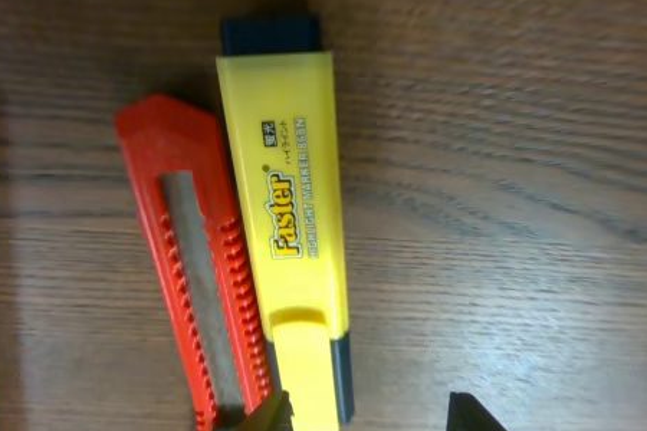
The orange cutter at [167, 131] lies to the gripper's left.
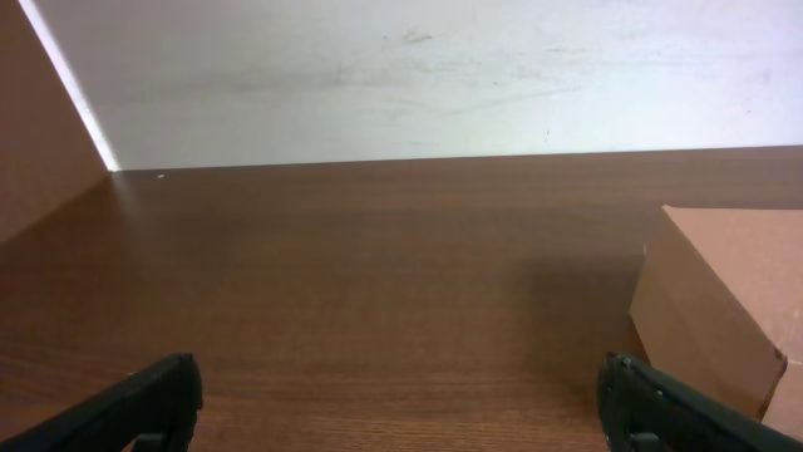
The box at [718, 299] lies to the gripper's right.
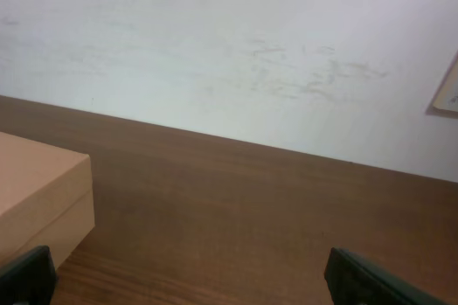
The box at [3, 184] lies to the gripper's left.
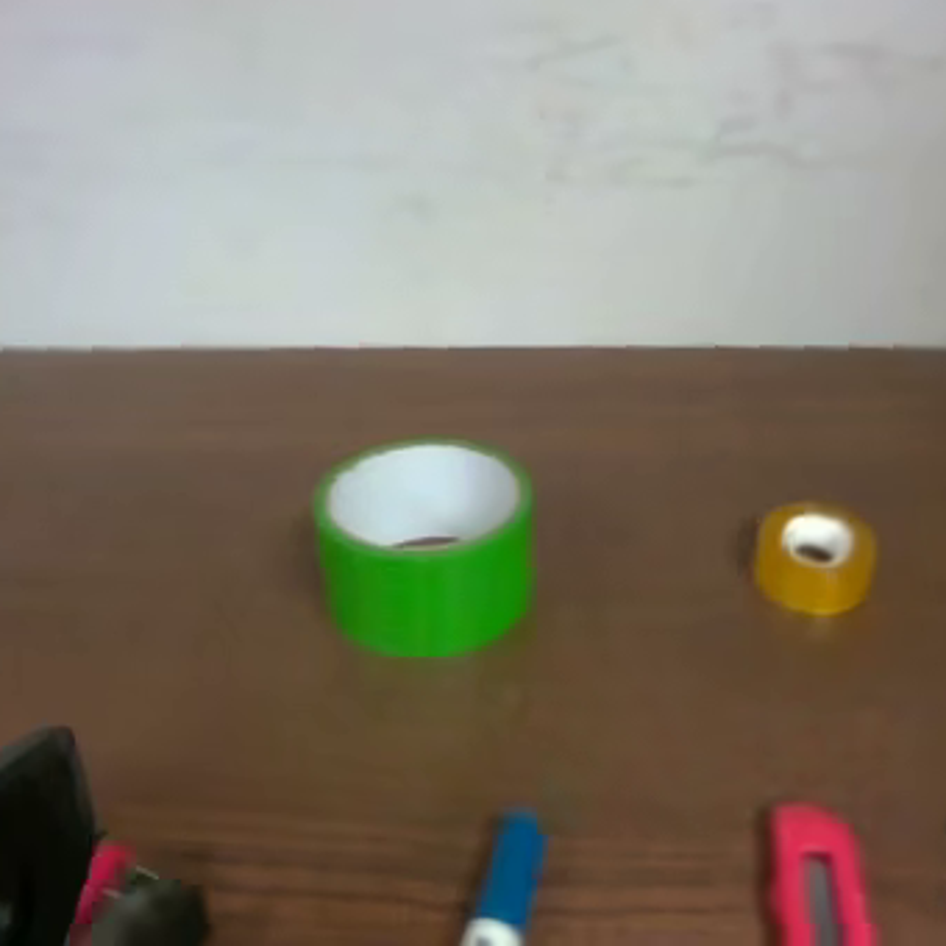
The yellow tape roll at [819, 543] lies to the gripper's right.
